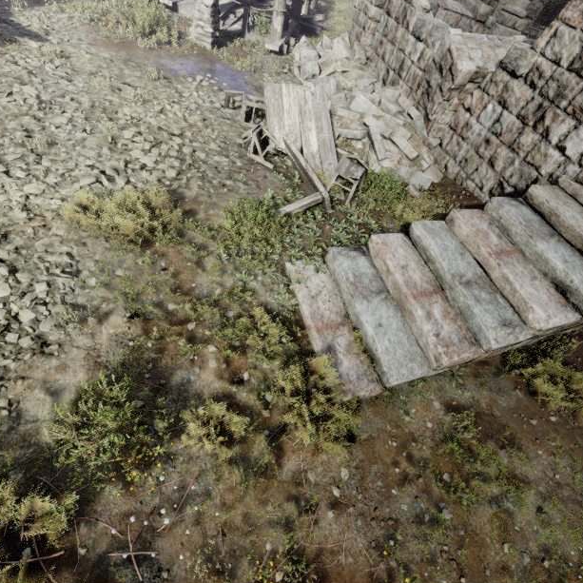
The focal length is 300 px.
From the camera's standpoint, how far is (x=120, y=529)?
2842 millimetres

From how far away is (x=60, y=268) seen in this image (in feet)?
13.1

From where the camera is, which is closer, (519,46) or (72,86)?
(519,46)

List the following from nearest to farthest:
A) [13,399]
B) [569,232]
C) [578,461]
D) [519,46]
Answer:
[13,399] < [578,461] < [569,232] < [519,46]

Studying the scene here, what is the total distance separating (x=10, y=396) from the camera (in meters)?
3.09

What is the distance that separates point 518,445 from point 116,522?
4906 mm

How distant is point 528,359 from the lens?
4973 millimetres

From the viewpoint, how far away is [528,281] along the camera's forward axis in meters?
4.64

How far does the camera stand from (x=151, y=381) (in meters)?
3.56

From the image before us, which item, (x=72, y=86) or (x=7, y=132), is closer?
(x=7, y=132)

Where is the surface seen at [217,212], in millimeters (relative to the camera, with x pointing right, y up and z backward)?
(-1317, 1405, -5410)

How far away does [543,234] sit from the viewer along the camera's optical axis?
16.5 ft

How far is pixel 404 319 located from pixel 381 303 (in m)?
0.41

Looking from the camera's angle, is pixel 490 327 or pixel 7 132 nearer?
pixel 490 327

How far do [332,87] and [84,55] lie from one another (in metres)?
6.72

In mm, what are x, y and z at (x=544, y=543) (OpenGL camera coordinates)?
(3004, -2990, -3619)

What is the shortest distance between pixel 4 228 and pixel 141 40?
24.6 ft

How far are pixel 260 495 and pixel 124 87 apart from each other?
8731 mm

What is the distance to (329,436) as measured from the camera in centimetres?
382

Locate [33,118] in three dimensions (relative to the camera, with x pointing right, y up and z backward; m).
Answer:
(-4.79, 3.22, -5.66)

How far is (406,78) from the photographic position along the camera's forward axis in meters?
8.92

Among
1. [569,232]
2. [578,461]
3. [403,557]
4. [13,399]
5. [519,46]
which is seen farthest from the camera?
[519,46]

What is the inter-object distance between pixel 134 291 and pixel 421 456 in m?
4.38
